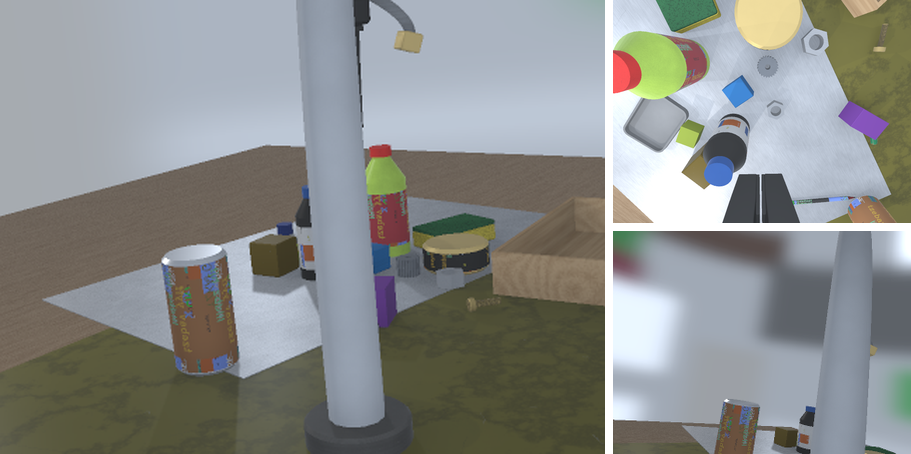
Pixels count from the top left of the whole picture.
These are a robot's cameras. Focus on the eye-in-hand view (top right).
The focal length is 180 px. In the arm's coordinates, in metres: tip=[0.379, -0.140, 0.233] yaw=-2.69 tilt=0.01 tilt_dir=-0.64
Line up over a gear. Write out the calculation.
Gear: at (769, 70)
Going straight down, the gripper lands at: (759, 99)
Gap right in the image ≈ 0.015 m
Gap up in the image ≈ 0.048 m
Image right, in the arm's axes = (cos(yaw), sin(yaw)) = (cos(-2.69), sin(-2.69)) = (-0.900, -0.436)
Image up, in the arm's axes = (-sin(yaw), cos(yaw)) = (0.436, -0.900)
Move = gap right × image right + gap up × image up = 0.015 × (-0.900, -0.436) + 0.048 × (0.436, -0.900) = (0.007, -0.050) m
Goal = tip + move = (0.379, -0.140) + (0.007, -0.050) = (0.386, -0.190) m
Distance to move = √(0.007² + (-0.050)²) = 0.050 m
Already lined up (within 0.02 m)? 0.050 ≥ 0.02, so no
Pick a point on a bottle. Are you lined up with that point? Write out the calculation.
Bottle: at (726, 149)
Going straight down, the gripper lands at: (759, 99)
Gap right in the image ≈ -0.039 m
Gap up in the image ≈ -0.033 m
Image right, in the arm's axes = (cos(yaw), sin(yaw)) = (cos(-2.69), sin(-2.69)) = (-0.900, -0.436)
Image up, in the arm's axes = (-sin(yaw), cos(yaw)) = (0.436, -0.900)
Move = gap right × image right + gap up × image up = -0.039 × (-0.900, -0.436) + (-0.033) × (0.436, -0.900) = (0.021, 0.047) m
Goal = tip + move = (0.379, -0.140) + (0.021, 0.047) = (0.400, -0.093) m
Distance to move = √(0.021² + 0.047²) = 0.051 m
Lined up (within 0.02 m)? 0.051 ≥ 0.02, so no
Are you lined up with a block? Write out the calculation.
Block: at (738, 91)
Going straight down, the gripper lands at: (759, 99)
Gap right in the image ≈ -0.030 m
Gap up in the image ≈ 0.020 m
Image right, in the arm's axes = (cos(yaw), sin(yaw)) = (cos(-2.69), sin(-2.69)) = (-0.900, -0.436)
Image up, in the arm's axes = (-sin(yaw), cos(yaw)) = (0.436, -0.900)
Move = gap right × image right + gap up × image up = -0.030 × (-0.900, -0.436) + 0.020 × (0.436, -0.900) = (0.036, -0.005) m
Goal = tip + move = (0.379, -0.140) + (0.036, -0.005) = (0.415, -0.145) m
Distance to move = √(0.036² + (-0.005)²) = 0.036 m
Lined up (within 0.02 m)? 0.036 ≥ 0.02, so no
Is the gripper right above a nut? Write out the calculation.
Nut: at (777, 114)
Going straight down, the gripper lands at: (759, 99)
Gap right in the image ≈ 0.028 m
Gap up in the image ≈ -0.023 m
Image right, in the arm's axes = (cos(yaw), sin(yaw)) = (cos(-2.69), sin(-2.69)) = (-0.900, -0.436)
Image up, in the arm's axes = (-sin(yaw), cos(yaw)) = (0.436, -0.900)
Move = gap right × image right + gap up × image up = 0.028 × (-0.900, -0.436) + (-0.023) × (0.436, -0.900) = (-0.035, 0.008) m
Goal = tip + move = (0.379, -0.140) + (-0.035, 0.008) = (0.344, -0.132) m
Distance to move = √((-0.035)² + 0.008²) = 0.036 m
Lined up (within 0.02 m)? 0.036 ≥ 0.02, so no
